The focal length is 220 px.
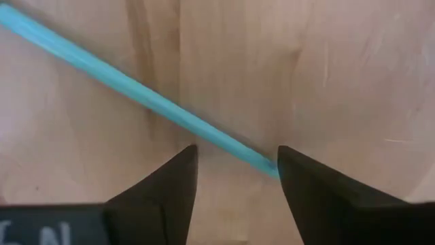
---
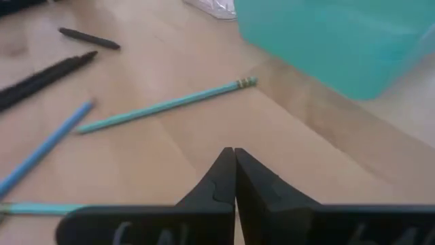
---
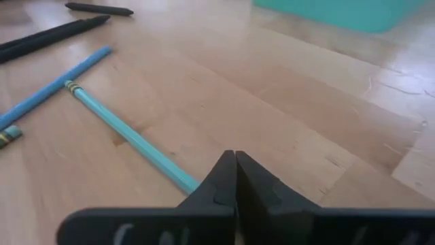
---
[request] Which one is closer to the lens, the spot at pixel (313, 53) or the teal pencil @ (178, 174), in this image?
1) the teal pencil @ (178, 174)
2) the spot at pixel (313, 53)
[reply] 1
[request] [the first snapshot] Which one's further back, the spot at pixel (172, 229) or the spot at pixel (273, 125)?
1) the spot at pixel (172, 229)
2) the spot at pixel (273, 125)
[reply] 2
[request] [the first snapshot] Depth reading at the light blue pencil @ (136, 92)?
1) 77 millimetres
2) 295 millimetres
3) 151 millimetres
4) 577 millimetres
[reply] 1
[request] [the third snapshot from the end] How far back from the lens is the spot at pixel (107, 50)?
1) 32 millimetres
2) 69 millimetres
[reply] 2
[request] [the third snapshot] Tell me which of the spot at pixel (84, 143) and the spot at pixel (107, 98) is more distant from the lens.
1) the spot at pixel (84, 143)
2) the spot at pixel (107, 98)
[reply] 2
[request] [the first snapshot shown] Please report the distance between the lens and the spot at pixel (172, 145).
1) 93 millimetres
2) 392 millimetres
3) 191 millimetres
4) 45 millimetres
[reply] 1
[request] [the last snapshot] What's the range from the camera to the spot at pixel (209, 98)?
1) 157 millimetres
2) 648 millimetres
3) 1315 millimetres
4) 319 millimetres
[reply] 1
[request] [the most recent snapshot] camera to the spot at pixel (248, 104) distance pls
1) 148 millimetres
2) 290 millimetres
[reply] 1
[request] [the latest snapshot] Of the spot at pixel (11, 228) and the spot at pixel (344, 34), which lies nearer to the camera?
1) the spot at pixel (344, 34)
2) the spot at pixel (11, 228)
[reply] 2
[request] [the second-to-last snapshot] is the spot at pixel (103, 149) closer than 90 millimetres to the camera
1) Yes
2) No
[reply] 2
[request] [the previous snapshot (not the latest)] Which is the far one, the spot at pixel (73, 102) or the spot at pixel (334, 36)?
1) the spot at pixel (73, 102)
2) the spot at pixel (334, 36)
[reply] 1
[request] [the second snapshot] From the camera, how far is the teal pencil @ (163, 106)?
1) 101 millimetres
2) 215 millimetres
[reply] 2
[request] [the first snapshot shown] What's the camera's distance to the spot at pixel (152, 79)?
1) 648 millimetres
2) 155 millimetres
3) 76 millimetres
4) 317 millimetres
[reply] 3
